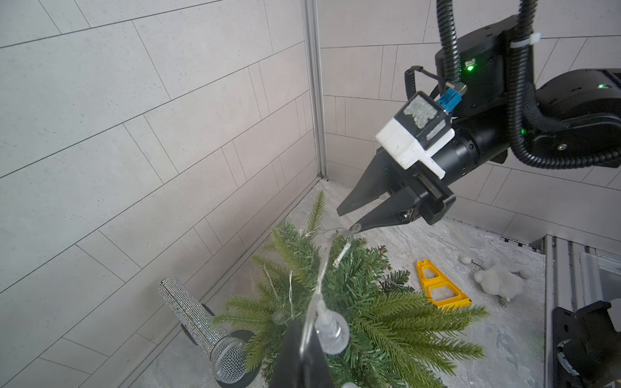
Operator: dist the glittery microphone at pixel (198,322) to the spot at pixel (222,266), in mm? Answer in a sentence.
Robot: The segment joining the glittery microphone at pixel (198,322) and the spot at pixel (222,266) has a length of 353 mm.
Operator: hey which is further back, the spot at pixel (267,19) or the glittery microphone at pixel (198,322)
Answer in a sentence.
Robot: Comparing how far the spot at pixel (267,19) and the glittery microphone at pixel (198,322) are from the camera, the farther is the spot at pixel (267,19).
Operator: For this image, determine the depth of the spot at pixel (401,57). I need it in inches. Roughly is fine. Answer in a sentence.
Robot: The camera is separated from the spot at pixel (401,57) by 22 in.
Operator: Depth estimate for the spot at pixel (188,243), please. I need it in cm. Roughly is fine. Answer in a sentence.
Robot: The spot at pixel (188,243) lies at roughly 56 cm from the camera.
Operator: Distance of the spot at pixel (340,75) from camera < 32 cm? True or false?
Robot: false
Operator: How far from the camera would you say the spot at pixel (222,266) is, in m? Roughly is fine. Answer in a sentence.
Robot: The camera sees the spot at pixel (222,266) at a depth of 0.68 m.
